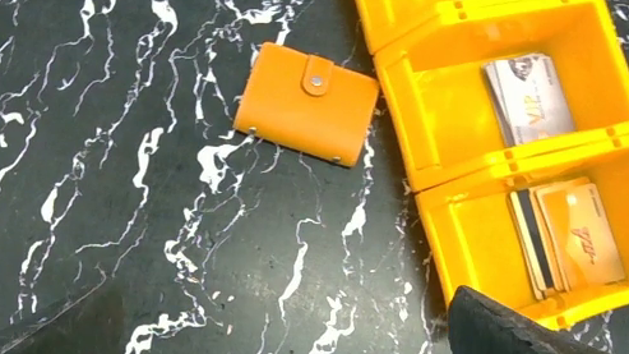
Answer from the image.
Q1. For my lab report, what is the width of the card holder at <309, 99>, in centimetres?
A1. 10.3 cm.

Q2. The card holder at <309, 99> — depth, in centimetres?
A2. 44.7 cm.

